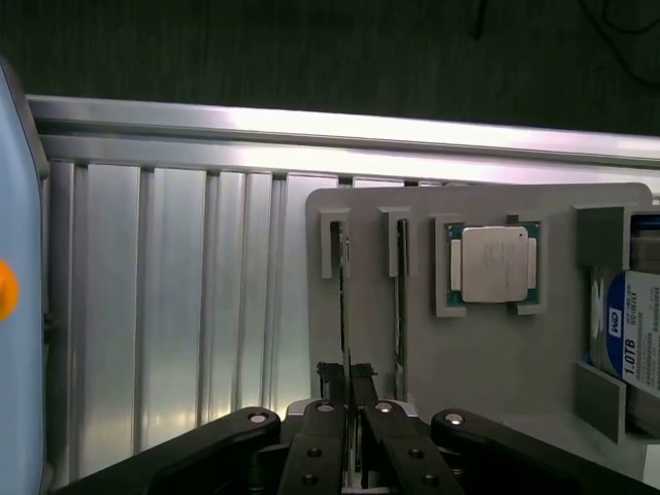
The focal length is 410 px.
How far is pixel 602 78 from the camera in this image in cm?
108.7

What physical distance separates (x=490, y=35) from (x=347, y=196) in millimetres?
1077

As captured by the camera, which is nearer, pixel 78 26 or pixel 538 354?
pixel 538 354

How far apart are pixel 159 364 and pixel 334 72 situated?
98.2 centimetres

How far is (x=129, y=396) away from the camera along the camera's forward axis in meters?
0.249

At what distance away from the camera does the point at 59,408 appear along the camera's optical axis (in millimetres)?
249

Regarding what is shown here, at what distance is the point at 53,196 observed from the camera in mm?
241

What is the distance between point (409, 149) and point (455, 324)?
110 millimetres

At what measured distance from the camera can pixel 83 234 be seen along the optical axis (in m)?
0.243

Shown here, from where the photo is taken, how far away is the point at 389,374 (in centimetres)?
24.3

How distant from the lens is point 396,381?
9.49 inches

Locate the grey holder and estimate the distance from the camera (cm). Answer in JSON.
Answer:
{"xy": [484, 360], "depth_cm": 24.5}

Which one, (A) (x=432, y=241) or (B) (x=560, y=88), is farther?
(B) (x=560, y=88)

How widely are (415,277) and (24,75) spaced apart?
1.252 metres

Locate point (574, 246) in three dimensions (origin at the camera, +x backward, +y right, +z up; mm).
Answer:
(-242, 148, 3)

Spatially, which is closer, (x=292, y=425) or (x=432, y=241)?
(x=292, y=425)

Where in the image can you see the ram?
(344, 310)

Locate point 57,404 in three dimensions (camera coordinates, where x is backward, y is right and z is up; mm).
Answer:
(-249, -169, -95)

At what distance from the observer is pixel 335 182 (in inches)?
9.61
